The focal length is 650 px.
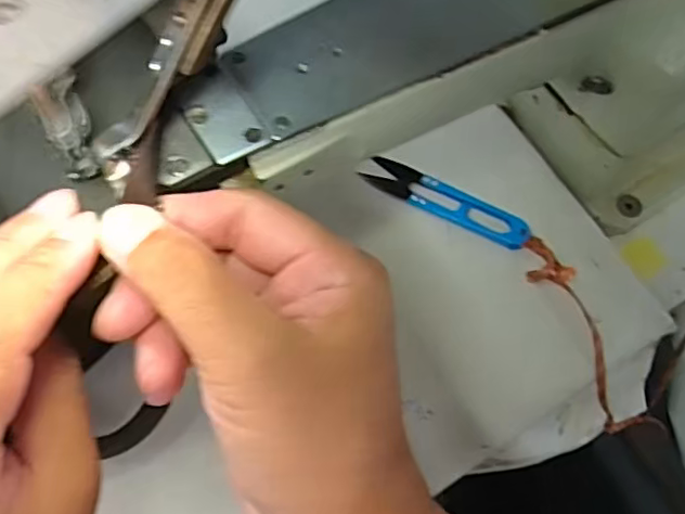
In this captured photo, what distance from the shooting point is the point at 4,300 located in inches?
7.06

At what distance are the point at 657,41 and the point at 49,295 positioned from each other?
10.28 inches

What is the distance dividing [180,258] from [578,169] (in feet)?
0.843

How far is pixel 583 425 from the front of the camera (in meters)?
0.368

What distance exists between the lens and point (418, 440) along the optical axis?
32.4 cm

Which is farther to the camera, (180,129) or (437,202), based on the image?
(437,202)

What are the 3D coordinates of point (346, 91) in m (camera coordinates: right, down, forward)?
(0.002, -0.061, 0.240)

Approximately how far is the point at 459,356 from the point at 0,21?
269 mm

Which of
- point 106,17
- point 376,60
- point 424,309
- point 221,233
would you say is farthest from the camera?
point 424,309

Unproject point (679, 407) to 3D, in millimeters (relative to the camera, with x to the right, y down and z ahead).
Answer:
(367, 164, 689)

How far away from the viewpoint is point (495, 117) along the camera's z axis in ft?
1.279

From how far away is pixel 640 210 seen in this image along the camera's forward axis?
1.251 feet

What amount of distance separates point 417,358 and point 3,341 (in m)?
0.209

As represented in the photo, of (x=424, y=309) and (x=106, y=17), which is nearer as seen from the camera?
(x=106, y=17)

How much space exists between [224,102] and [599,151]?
0.694ft

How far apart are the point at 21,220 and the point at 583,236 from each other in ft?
0.905

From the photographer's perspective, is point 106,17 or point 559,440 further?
point 559,440

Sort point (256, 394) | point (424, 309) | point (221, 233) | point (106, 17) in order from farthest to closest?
point (424, 309) > point (221, 233) > point (256, 394) > point (106, 17)

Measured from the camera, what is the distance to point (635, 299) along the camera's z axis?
1.115ft

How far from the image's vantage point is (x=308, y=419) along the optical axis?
0.184 m

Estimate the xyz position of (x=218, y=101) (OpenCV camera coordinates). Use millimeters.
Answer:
(-44, -55, 235)

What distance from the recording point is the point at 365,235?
0.358 meters

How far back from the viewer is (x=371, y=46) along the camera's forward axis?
248 mm
